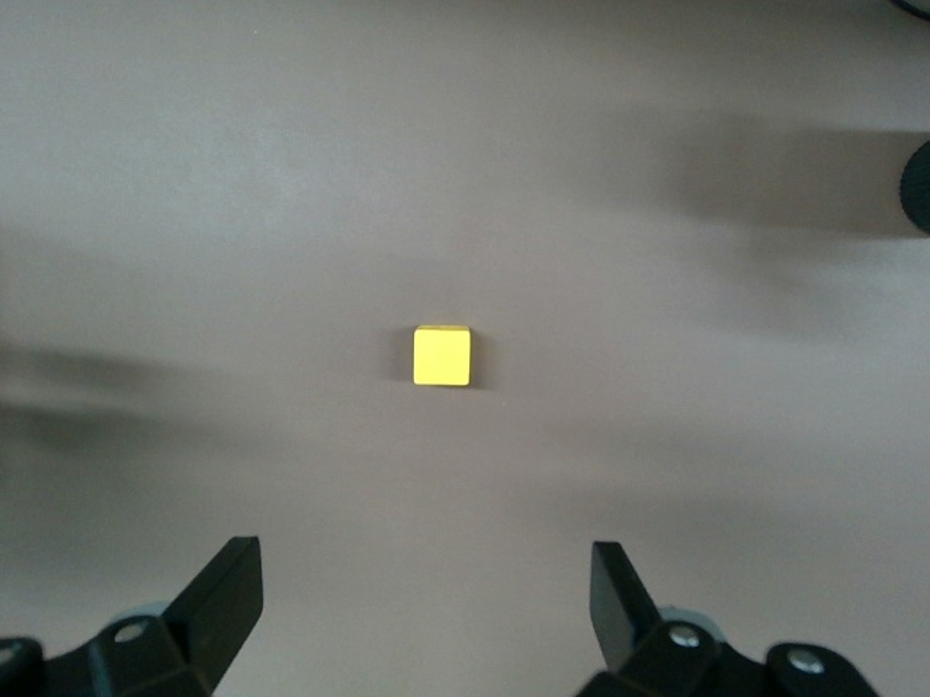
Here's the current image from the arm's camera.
In the wrist view, the vertical jog that puts the tool tip in line with the yellow block is 0.016 m up.
Along the tool axis, the yellow block sits beyond the tool tip by 0.337 m.
